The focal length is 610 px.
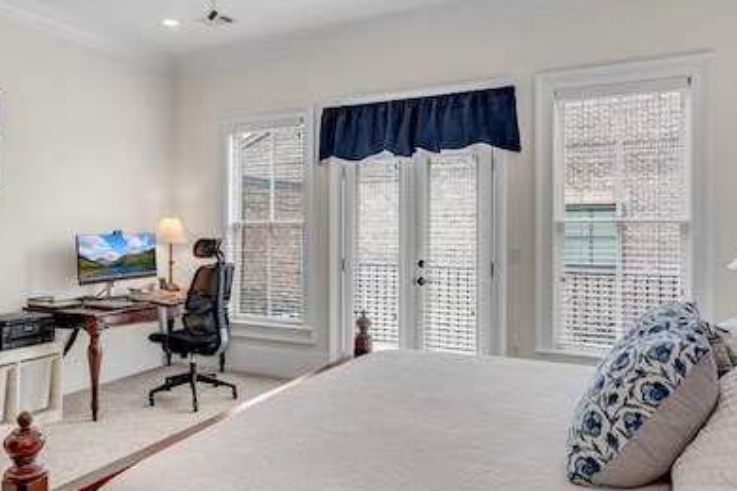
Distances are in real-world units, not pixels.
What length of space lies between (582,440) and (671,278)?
2.76 m

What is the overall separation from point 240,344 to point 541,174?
286 cm

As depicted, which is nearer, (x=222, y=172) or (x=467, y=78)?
(x=467, y=78)

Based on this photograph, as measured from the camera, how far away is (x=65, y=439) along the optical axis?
139 inches

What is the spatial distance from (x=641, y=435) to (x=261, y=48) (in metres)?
4.44

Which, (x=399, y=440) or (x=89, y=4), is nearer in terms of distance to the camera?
(x=399, y=440)

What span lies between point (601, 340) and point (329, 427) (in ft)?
9.03

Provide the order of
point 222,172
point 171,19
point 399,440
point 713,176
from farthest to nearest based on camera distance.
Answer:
point 222,172 > point 171,19 > point 713,176 > point 399,440

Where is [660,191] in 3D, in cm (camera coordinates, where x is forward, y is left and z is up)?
(388, -179, 34)

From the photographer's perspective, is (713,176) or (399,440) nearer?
(399,440)

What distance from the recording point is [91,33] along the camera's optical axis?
453cm

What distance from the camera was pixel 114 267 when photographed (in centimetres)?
453

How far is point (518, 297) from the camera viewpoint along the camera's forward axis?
4.22 meters

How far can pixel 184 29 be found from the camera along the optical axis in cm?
470

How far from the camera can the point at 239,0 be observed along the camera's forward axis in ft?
13.4

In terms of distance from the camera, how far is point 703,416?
1438 millimetres

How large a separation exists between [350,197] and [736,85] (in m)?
2.62

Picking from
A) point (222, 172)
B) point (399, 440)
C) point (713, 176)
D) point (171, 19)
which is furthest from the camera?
point (222, 172)

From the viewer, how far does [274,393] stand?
220cm

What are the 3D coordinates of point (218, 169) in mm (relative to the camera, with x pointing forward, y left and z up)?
(5282, 1346, 686)

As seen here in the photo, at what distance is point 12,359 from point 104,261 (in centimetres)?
109

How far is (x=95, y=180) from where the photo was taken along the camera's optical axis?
468 cm

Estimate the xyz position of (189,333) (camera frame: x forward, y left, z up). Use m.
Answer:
(4.36, 1.30, -0.63)
